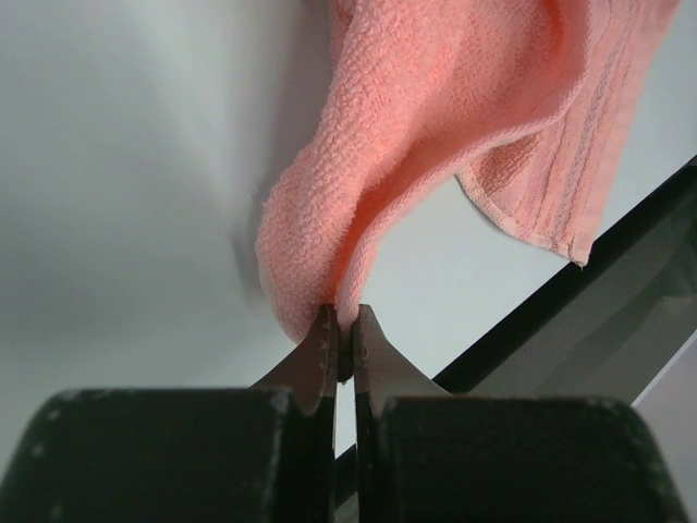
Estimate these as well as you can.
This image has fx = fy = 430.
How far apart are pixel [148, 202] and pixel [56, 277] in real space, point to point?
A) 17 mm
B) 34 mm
B

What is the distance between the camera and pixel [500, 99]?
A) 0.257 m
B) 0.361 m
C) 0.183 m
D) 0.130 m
C

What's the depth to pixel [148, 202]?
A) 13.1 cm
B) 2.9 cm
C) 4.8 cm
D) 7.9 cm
A

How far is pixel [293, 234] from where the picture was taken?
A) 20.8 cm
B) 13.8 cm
B

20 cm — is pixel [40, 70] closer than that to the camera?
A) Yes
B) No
A

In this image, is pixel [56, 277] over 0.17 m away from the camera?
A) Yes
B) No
B

